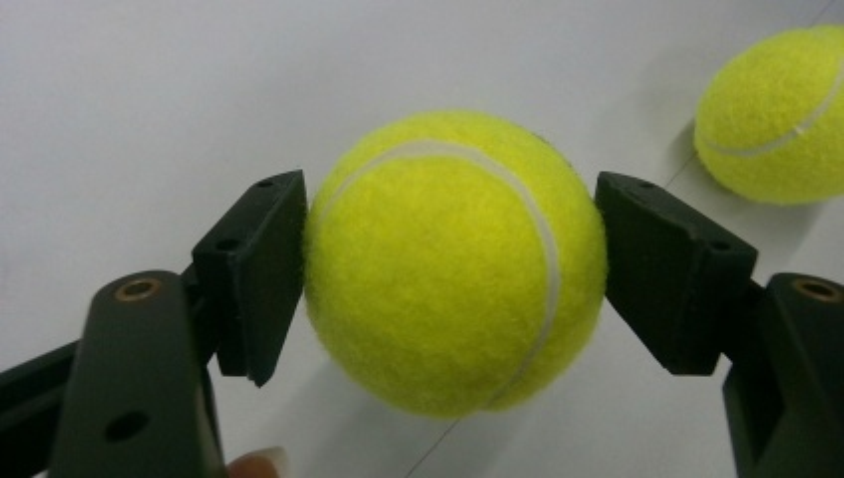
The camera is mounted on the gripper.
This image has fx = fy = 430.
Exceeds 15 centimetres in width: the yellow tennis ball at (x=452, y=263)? no
